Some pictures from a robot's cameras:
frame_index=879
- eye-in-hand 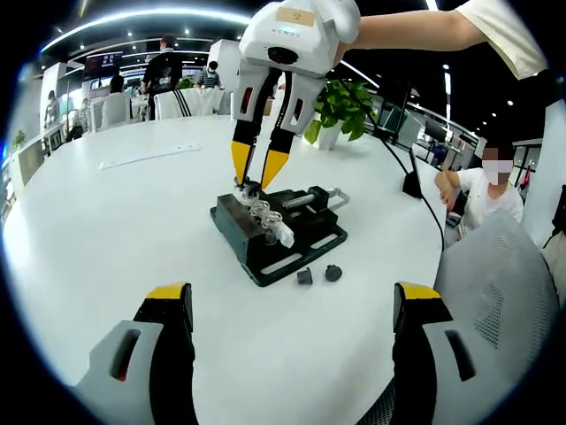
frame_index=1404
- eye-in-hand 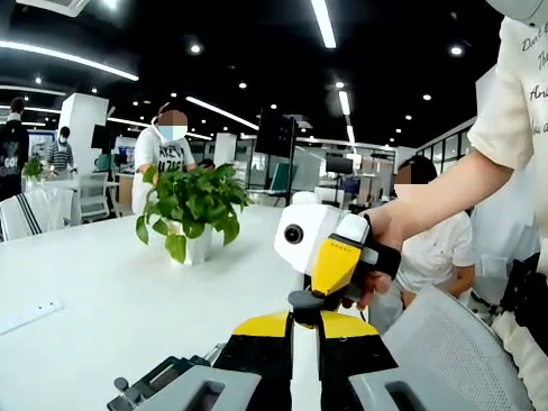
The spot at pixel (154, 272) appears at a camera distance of 59 centimeters.
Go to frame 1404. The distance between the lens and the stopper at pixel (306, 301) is 12 centimeters.
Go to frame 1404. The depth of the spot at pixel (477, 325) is 17 centimeters.
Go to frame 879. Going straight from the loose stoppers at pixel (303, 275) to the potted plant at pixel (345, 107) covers 57 centimeters.
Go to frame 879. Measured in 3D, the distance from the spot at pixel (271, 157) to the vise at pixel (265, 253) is 10 centimeters.
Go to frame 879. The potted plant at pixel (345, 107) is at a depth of 55 centimeters.
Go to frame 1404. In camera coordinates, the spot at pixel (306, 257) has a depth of 24 centimeters.
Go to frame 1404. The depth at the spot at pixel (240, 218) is 142 centimeters.
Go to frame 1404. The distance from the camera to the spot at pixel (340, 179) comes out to 523 centimeters.
